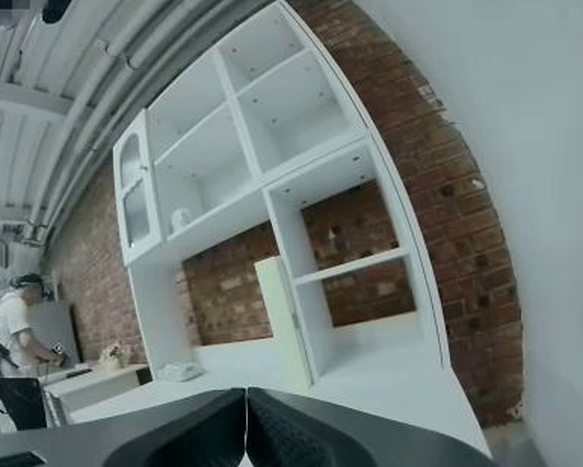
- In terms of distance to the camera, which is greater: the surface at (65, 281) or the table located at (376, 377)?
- the surface at (65, 281)
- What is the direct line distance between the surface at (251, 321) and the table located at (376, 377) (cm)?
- 58.6 cm
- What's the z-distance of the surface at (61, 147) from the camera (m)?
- 1.203 m
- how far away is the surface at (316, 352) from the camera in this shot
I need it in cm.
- 49.4 cm
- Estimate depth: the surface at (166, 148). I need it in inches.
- 34.7 in
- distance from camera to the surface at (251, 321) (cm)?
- 88.0 cm
